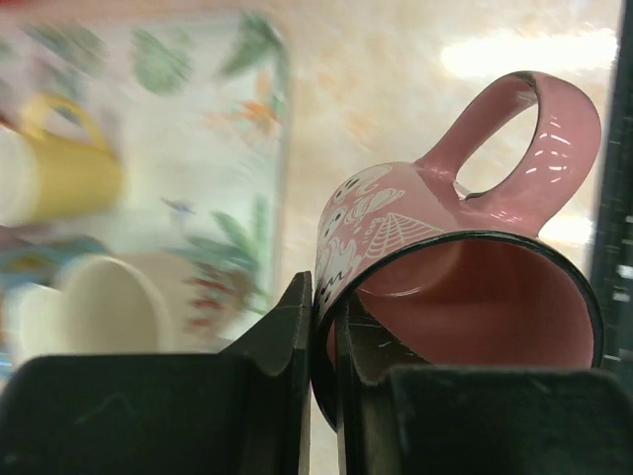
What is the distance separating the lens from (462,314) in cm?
15.2

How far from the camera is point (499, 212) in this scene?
10.4 centimetres

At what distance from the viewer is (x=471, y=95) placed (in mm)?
291

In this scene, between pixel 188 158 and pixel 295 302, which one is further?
pixel 188 158

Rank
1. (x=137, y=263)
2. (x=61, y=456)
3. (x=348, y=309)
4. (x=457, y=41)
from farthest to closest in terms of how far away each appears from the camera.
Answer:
(x=457, y=41)
(x=137, y=263)
(x=348, y=309)
(x=61, y=456)

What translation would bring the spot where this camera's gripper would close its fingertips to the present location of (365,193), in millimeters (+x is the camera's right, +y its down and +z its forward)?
(16, -36, 1)

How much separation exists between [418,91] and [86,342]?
307mm

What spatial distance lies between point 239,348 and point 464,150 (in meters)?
0.122

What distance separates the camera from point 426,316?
6.21 inches

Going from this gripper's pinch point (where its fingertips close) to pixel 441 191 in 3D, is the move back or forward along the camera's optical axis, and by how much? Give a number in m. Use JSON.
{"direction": "back", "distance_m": 0.021}

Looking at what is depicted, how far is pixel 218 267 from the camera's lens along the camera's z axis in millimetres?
301

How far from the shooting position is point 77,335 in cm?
26.1

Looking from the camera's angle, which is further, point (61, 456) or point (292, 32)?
point (292, 32)

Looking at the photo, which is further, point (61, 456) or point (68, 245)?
point (68, 245)

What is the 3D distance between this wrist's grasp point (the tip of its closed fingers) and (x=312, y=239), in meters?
0.196

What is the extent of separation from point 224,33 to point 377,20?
140 millimetres

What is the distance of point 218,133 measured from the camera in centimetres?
36.1

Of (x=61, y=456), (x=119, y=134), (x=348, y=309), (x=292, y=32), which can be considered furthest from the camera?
(x=119, y=134)

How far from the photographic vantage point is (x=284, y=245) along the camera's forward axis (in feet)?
1.157

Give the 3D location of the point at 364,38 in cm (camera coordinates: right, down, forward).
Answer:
(3.5, -16.3, 31.4)

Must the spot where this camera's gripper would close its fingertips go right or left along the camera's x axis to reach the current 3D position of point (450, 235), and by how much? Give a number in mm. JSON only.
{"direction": "right", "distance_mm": 31}

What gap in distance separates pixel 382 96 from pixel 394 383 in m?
0.307

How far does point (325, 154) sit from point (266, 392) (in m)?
0.301

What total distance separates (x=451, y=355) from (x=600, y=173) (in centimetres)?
21.2

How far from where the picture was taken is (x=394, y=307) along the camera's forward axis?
162 millimetres

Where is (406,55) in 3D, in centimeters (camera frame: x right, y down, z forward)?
(6.8, -14.4, 30.4)

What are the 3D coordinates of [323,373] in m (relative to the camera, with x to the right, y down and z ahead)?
(0.001, 0.039, 0.111)
